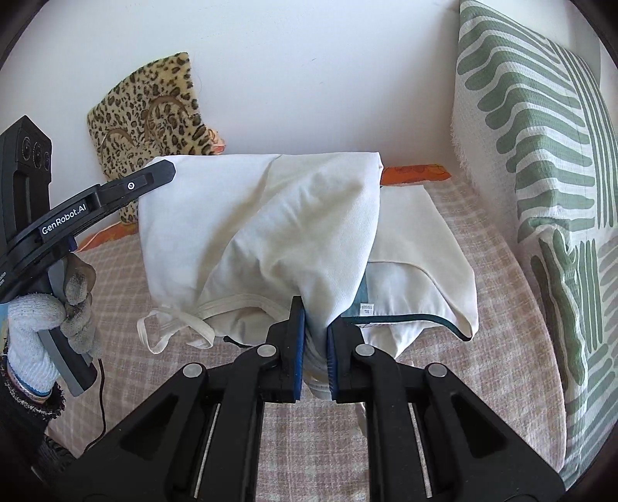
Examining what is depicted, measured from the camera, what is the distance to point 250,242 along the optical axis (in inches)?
5.24

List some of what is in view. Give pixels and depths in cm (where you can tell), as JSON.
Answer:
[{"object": "green-striped pillow", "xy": [541, 174]}, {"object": "folded white garment", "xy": [270, 232], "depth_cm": 13.6}, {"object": "checked bed cover", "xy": [483, 367], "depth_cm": 19.2}]

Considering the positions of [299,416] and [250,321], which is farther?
[299,416]

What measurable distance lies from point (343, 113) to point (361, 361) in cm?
49.8

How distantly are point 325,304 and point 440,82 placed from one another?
543mm

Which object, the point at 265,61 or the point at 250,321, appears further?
the point at 265,61

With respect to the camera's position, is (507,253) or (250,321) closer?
(250,321)

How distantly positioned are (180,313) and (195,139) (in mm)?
388

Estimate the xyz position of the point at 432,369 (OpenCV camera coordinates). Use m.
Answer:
(0.041, 0.042, 0.064)

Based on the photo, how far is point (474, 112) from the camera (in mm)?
332

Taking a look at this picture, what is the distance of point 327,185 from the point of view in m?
0.150

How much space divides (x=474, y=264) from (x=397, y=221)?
0.145 metres

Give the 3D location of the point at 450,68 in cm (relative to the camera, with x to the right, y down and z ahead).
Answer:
(30.8, -38.6, 34.5)

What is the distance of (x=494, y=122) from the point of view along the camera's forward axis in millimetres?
304

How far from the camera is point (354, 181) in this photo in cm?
14.6

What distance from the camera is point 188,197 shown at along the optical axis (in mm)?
159

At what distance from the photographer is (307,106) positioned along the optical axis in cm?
44.0

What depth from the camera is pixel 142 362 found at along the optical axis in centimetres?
25.8
